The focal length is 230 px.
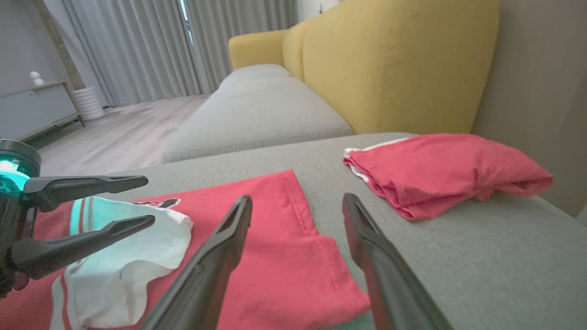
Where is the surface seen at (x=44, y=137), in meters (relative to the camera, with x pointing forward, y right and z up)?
(2.213, -2.579, 0.476)

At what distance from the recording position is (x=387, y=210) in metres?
0.251

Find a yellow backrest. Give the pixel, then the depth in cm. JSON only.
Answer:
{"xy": [390, 59], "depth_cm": 50.5}

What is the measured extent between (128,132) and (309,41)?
178.4 centimetres

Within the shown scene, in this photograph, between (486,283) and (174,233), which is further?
(174,233)

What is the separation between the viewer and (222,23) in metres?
2.942

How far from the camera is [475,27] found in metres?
0.473

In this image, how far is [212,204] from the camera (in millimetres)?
264

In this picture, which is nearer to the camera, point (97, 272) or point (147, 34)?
point (97, 272)

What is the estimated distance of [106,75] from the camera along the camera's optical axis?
303.6 cm

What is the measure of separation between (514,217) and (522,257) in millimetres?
58

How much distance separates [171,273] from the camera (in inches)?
7.68

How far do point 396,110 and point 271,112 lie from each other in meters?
0.352

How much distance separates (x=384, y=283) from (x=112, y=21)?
163.34 inches

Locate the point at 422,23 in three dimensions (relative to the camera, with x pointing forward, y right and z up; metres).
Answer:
(0.462, 0.270, 0.336)

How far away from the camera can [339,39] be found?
72.6 cm

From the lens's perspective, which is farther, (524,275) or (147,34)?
(147,34)

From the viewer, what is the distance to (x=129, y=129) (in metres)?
2.081
